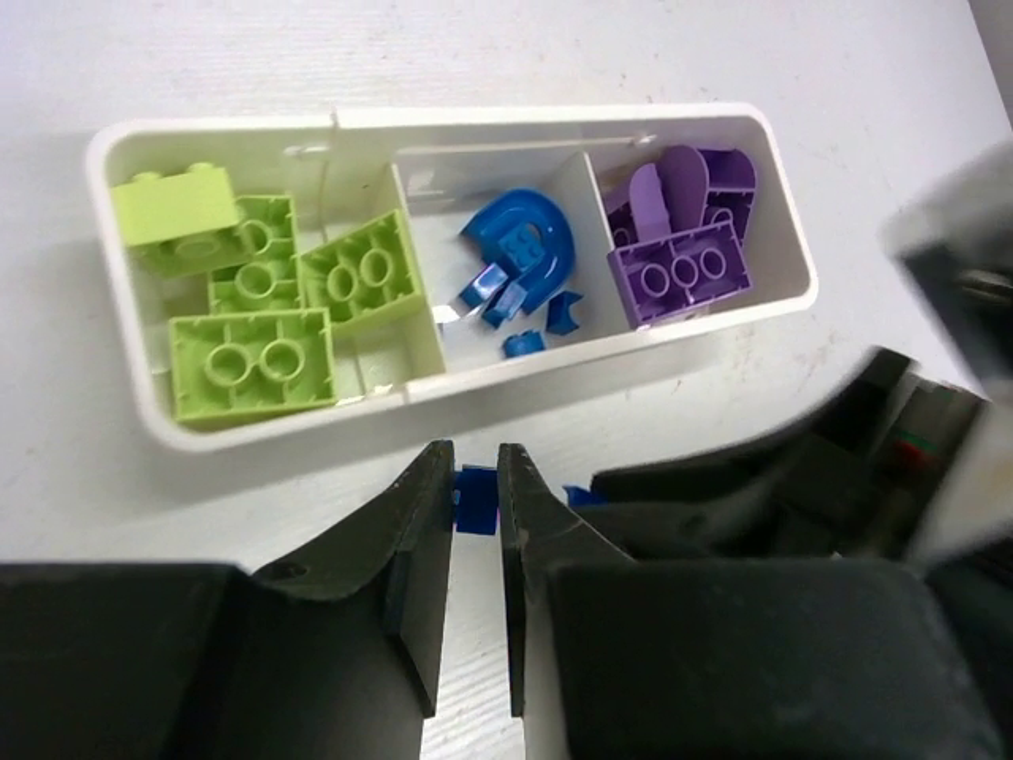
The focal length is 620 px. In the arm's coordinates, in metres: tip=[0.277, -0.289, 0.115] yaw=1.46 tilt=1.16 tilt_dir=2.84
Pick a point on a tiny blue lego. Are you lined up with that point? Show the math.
Tiny blue lego: pixel (477, 497)
Going straight down, the gripper lands at: (485, 456)
Offset right in the picture ≈ -0.002 m
Offset up in the picture ≈ -0.010 m
Picture right, in the arm's axes = (cos(yaw), sin(yaw)) = (cos(1.46), sin(1.46)) = (0.111, 0.994)
Picture up, in the arm's axes = (-sin(yaw), cos(yaw)) = (-0.994, 0.111)
Move = offset right · picture right + offset up · picture up = -0.002 · (0.111, 0.994) + (-0.010) · (-0.994, 0.111) = (0.010, -0.003) m
Goal = tip + move = (0.277, -0.289) + (0.010, -0.003) = (0.287, -0.292) m
Length of the move = √(0.010² + (-0.003)²) = 0.010 m
Lined up (within 0.02 m)? 0.010 < 0.02, so yes
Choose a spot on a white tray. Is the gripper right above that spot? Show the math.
White tray: pixel (350, 167)
Going straight down, the gripper lands at: (485, 456)
Offset right in the picture ≈ -0.028 m
Offset up in the picture ≈ 0.112 m
Picture right, in the arm's axes = (cos(yaw), sin(yaw)) = (cos(1.46), sin(1.46)) = (0.111, 0.994)
Picture up, in the arm's axes = (-sin(yaw), cos(yaw)) = (-0.994, 0.111)
Move = offset right · picture right + offset up · picture up = -0.028 · (0.111, 0.994) + 0.112 · (-0.994, 0.111) = (-0.114, -0.015) m
Goal = tip + move = (0.277, -0.289) + (-0.114, -0.015) = (0.163, -0.304) m
Length of the move = √((-0.114)² + (-0.015)²) = 0.115 m
Lined up (within 0.02 m)? 0.115 ≥ 0.02, so no
